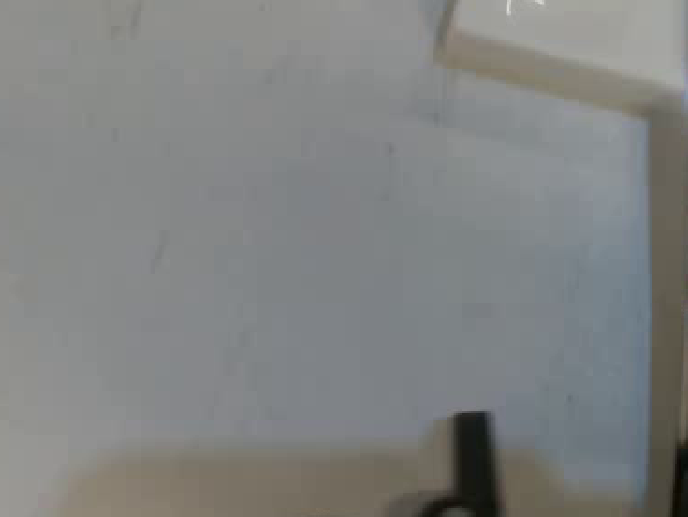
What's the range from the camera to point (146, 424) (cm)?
Around 21.7 cm.
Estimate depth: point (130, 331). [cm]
I'd say 22.0 cm.
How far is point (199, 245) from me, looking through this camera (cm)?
Looks like 22.0 cm.
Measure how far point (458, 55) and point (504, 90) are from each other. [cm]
Close to 1.2 cm.
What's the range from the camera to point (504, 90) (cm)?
It's about 21.4 cm away.
